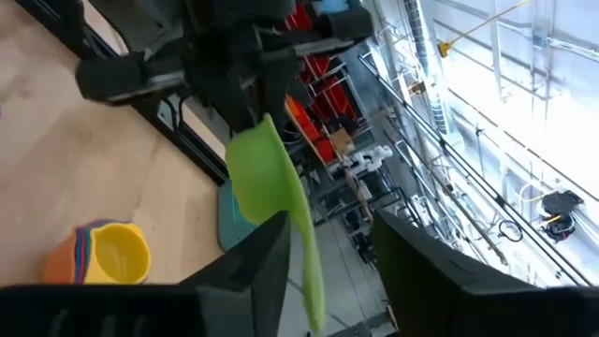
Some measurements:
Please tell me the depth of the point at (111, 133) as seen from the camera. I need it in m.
0.45 m
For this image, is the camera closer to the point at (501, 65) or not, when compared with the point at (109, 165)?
no
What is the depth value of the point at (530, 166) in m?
3.61 m
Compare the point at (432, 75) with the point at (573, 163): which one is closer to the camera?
the point at (573, 163)
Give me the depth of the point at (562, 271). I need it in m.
3.52 m
